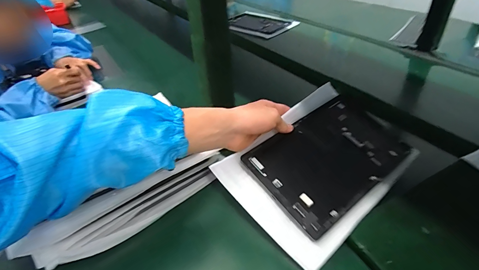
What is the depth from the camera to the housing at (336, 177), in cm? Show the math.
Opposite edges: (276, 200), (370, 116)
True size across the view ≈ 19.6 cm
Size in pixels = sqrt((370 - 276)^2 + (200 - 116)^2) = 126 px
Focal length ≈ 280 px
Distance = focal length * true size / size in pixels = 280 * 19.6 / 126 = 43.6 cm
